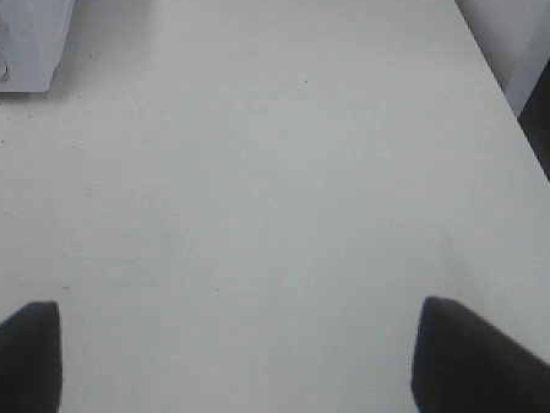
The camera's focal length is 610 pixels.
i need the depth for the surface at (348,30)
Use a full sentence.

From the lens, the surface at (348,30) is about 0.611 metres away.

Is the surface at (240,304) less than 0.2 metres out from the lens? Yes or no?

no

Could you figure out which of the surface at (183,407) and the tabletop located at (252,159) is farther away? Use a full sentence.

Comparing how far the surface at (183,407) and the tabletop located at (252,159) are from the camera, the farther is the tabletop located at (252,159).

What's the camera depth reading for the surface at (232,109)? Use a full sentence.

The distance from the camera to the surface at (232,109) is 0.522 metres.

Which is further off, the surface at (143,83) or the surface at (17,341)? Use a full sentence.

Of the surface at (143,83) and the surface at (17,341), the more distant from the viewpoint is the surface at (143,83).

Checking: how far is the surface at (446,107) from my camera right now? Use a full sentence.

The camera depth at the surface at (446,107) is 0.543 metres.

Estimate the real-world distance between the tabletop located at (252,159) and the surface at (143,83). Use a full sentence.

Taking depth into account, the tabletop located at (252,159) and the surface at (143,83) are 0.134 metres apart.

